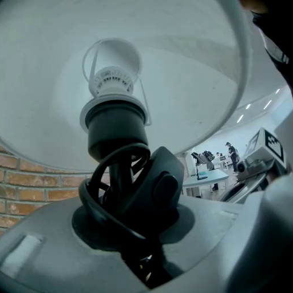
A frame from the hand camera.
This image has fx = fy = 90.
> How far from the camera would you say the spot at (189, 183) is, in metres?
1.480 metres
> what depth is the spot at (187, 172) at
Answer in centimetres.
224.2 centimetres
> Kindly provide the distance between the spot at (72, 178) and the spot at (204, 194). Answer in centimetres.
333.7 centimetres
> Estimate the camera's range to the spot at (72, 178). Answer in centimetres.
29.5 centimetres
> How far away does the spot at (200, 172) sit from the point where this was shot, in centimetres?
200.9 centimetres
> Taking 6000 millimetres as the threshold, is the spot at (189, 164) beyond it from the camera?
no
